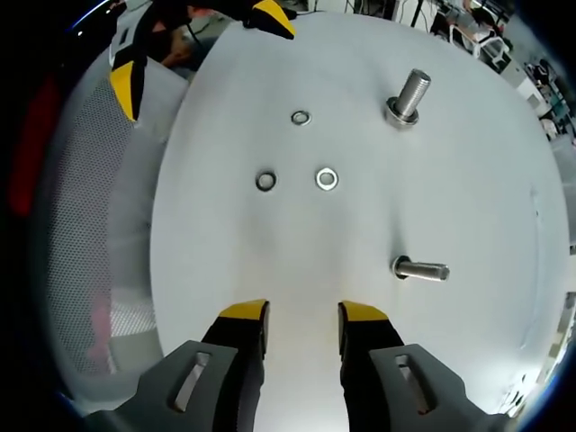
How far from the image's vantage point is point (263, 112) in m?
0.173

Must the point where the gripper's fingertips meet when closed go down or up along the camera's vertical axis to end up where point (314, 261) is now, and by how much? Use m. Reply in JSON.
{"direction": "up", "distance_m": 0.029}

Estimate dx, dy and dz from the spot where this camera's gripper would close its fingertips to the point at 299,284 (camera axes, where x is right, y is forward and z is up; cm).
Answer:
(0.0, 1.5, 1.1)

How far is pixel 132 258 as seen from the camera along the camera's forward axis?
193 millimetres

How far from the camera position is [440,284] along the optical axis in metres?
0.127

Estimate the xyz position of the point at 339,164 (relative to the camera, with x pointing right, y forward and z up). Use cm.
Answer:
(3.9, 15.5, 4.6)

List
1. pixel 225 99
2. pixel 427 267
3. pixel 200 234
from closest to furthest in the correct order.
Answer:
pixel 427 267, pixel 200 234, pixel 225 99

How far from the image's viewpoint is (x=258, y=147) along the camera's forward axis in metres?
0.165

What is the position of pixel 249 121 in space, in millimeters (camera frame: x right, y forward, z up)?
(-45, 172, 99)

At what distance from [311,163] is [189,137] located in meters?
0.141

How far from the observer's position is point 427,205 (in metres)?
0.141

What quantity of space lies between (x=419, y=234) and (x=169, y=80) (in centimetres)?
36.0

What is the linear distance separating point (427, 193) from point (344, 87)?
0.466ft

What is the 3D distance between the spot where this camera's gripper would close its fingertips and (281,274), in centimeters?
2.9

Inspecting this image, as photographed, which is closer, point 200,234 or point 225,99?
point 200,234

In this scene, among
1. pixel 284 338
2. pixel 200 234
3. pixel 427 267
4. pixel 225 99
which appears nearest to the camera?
pixel 427 267

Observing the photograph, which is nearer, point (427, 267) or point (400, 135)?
point (427, 267)

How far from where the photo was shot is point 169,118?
19.8 cm

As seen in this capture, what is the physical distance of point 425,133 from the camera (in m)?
0.154

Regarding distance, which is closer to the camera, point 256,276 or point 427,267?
point 427,267

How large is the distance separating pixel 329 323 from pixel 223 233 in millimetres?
113

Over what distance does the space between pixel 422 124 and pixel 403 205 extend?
105 millimetres

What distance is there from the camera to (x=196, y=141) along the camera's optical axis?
0.175m

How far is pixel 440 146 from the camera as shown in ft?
0.491

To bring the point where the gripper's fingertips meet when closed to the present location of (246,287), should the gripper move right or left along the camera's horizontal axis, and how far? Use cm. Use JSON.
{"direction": "left", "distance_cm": 4.2}

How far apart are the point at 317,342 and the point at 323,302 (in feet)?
0.117

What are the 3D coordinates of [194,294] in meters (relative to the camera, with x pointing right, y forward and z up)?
(-0.089, 0.146, -0.068)
